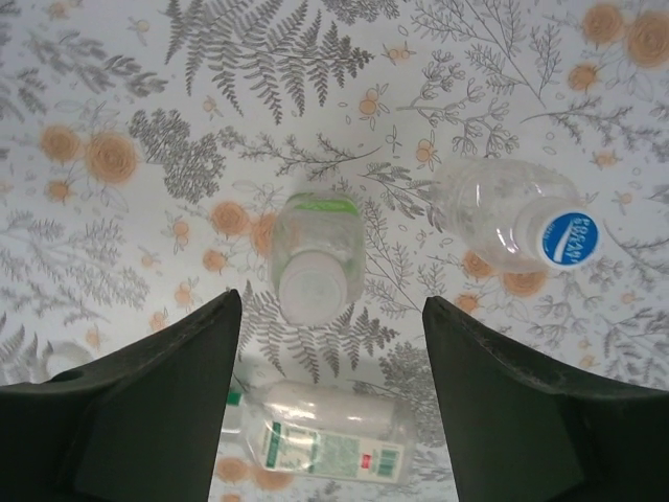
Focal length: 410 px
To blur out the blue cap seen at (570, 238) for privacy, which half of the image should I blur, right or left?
Right
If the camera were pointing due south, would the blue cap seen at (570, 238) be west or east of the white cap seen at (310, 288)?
West
